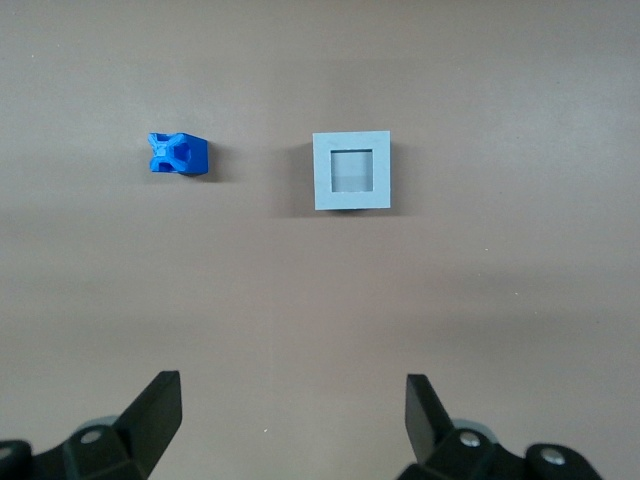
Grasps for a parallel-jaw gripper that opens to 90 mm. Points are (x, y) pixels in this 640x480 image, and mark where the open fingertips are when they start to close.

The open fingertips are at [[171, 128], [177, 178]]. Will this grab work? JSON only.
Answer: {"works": true}

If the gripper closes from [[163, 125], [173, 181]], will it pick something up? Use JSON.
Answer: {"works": true}

